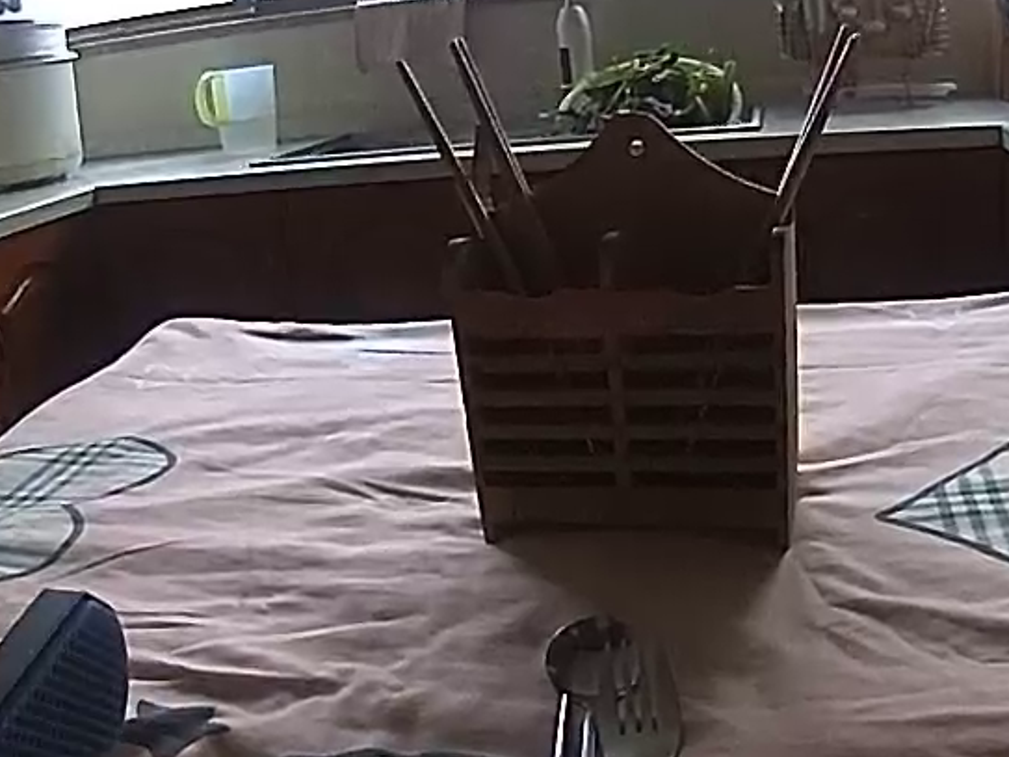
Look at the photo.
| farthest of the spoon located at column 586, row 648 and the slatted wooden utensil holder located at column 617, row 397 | slatted wooden utensil holder |
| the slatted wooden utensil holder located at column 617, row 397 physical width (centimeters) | 15 |
